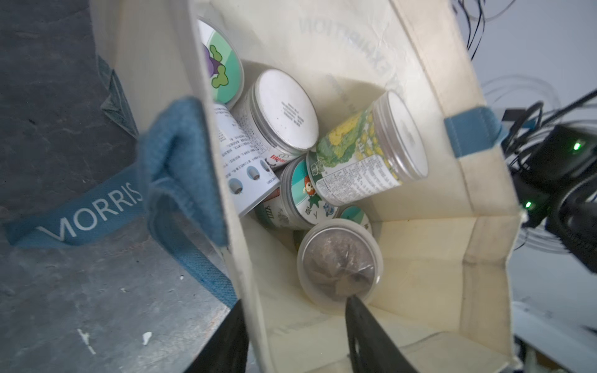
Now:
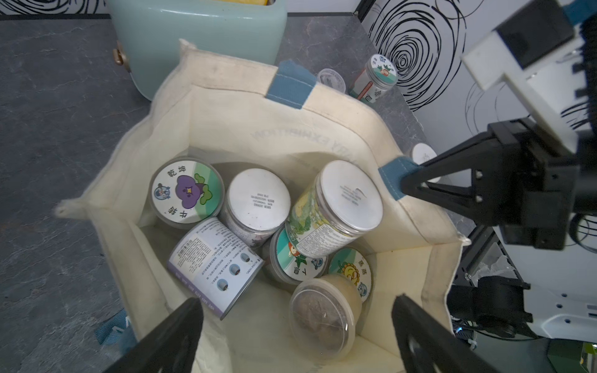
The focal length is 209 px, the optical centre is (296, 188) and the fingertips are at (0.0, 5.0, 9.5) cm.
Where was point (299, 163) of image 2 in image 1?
[337, 93]
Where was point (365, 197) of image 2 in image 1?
[415, 145]
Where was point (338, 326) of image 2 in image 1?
[366, 276]
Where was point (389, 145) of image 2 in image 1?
[470, 92]
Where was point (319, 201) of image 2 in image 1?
[380, 125]
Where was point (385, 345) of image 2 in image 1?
[396, 309]
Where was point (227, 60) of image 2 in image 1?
out of view
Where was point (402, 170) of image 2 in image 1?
[478, 123]
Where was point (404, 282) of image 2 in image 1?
[430, 248]
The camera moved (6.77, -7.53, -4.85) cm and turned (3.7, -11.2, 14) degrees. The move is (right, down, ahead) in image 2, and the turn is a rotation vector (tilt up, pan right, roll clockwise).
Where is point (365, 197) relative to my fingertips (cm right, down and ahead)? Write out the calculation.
In image 1: (415, 145)
Lens distortion: small
With the camera's turn undone = (415, 145) rotated by (-3.7, 11.2, -14) degrees = (459, 118)
Parallax in x = 459 - 365 = 94 px
Pixels from centre = 459 - 296 = 163 px
Depth = (focal length * move right - pixels from centre * move ahead) / parallax = (209 * 6.77 - 163 * (-4.85)) / 94 = (1414.93 - (-790.55)) / 94 = 2205.48 / 94 = 23.5 cm
Right of the camera = (x - centre x) * depth / focal length = (365 - 296) * 23.5 / 209 = 7.8 cm
Down from the camera = (y - centre y) * depth / focal length = (197 - 188) * 23.5 / 209 = 1.0 cm
Offset = (right, down, depth) - fingertips = (7.8, 1.0, 23.5) - (0.0, 5.0, 9.5) = (7.8, -4.0, 14.0) cm
Between the fingers? no
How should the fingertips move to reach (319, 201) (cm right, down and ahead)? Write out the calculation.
In image 1: (380, 125)
Lens distortion: small
With the camera's turn undone = (380, 125) rotated by (-3.7, 11.2, -14) degrees = (411, 109)
Parallax in x = 411 - 319 = 92 px
Pixels from centre = 411 - 296 = 115 px
Depth = (focal length * move right - pixels from centre * move ahead) / parallax = (209 * 6.77 - 115 * (-4.85)) / 92 = (1414.93 - (-557.75)) / 92 = 1972.68 / 92 = 21.4 cm
Right of the camera = (x - centre x) * depth / focal length = (319 - 296) * 21.4 / 209 = 2.4 cm
Down from the camera = (y - centre y) * depth / focal length = (201 - 188) * 21.4 / 209 = 1.3 cm
Offset = (right, down, depth) - fingertips = (2.4, 1.3, 21.4) - (0.0, 5.0, 9.5) = (2.4, -3.7, 11.9) cm
Between the fingers? no
